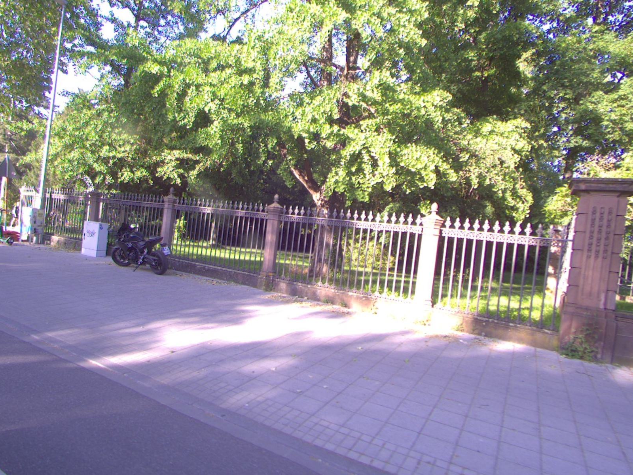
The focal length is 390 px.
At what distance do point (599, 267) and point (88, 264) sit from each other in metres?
11.4

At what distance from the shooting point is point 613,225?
6203 mm

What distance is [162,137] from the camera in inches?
475

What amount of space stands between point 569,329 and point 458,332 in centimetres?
167

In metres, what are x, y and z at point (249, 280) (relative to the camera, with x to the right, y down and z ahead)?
(-1.66, 1.02, 9.49)

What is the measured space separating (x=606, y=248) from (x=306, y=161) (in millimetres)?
7339

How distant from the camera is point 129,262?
10.3 m

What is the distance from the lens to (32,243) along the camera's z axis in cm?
1403

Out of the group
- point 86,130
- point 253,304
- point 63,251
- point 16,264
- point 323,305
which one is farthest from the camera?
point 86,130

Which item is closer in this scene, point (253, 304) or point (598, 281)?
point (598, 281)

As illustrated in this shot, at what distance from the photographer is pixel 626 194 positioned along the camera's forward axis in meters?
6.16

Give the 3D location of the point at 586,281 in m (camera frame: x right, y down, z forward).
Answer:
(4.22, 0.67, 6.30)

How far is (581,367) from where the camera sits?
18.8 ft

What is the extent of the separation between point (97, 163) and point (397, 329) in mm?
13665

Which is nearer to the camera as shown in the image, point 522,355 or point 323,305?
point 522,355

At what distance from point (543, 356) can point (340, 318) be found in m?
3.30

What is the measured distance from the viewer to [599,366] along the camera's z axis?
5.92 m

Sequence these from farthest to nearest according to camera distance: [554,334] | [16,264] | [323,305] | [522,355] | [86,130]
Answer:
[86,130]
[16,264]
[323,305]
[554,334]
[522,355]

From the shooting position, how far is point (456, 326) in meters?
7.20

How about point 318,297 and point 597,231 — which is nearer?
point 597,231

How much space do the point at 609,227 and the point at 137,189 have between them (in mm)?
35633

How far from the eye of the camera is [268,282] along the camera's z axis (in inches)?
359

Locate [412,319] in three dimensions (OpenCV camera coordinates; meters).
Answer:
(1.82, 1.52, 7.54)
